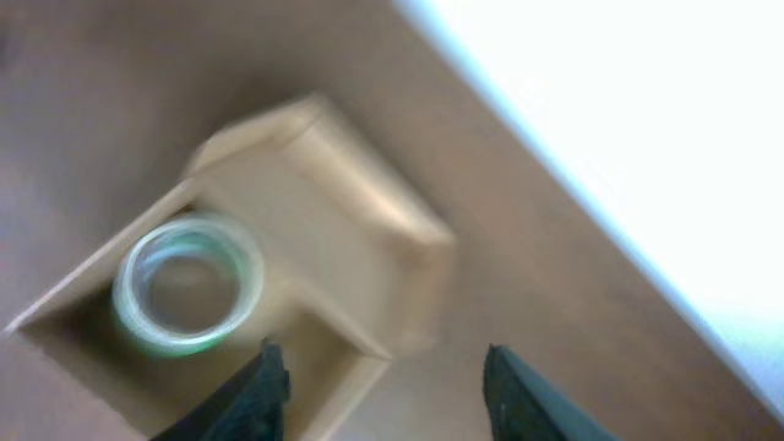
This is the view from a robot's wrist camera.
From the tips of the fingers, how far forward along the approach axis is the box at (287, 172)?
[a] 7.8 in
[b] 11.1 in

[b]

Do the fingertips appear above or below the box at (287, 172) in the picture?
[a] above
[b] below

[b]

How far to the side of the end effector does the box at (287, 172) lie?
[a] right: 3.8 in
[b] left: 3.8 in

[b]

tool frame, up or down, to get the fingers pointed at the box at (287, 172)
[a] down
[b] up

[a]

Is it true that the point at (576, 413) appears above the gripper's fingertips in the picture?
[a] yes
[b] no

[b]

